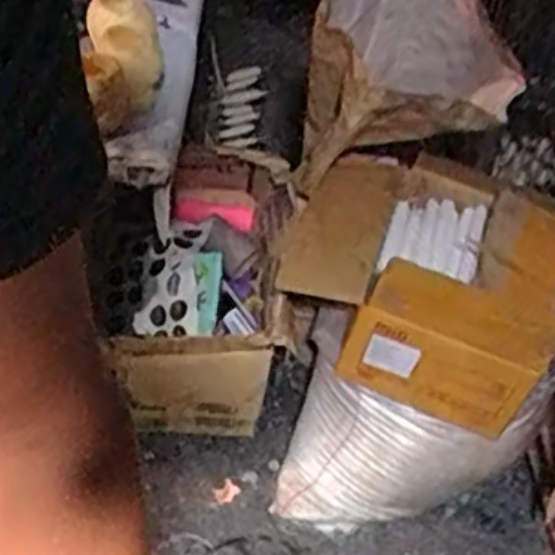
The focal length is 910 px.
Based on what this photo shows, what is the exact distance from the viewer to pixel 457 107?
1.22 m

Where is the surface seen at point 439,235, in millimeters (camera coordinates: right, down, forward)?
(237, -60, 1345)

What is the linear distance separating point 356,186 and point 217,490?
515mm

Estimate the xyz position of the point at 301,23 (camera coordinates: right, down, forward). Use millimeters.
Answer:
(53, -583, 2129)

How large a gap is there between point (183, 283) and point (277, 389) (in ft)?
0.84

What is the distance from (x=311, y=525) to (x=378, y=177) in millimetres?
543

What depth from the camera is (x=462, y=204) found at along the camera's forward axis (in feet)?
4.46

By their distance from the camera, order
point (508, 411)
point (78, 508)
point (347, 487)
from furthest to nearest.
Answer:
point (347, 487)
point (508, 411)
point (78, 508)

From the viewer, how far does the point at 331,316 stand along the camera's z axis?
1.33 metres

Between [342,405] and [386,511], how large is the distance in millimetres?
180

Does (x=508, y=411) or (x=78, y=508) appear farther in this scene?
(x=508, y=411)

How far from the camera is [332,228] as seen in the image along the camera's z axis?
1297mm

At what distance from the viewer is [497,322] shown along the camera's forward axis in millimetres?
1195

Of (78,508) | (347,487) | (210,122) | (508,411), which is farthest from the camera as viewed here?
(210,122)

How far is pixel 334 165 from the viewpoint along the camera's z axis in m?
1.33

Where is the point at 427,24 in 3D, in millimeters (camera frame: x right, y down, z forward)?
(231, -390, 1443)

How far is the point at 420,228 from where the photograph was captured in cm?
135.7

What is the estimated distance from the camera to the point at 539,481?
1.42 metres

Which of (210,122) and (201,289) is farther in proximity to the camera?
(210,122)

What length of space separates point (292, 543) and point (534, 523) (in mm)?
396

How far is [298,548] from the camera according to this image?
53.46 inches

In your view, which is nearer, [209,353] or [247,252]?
[209,353]

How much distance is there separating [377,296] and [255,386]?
0.910ft
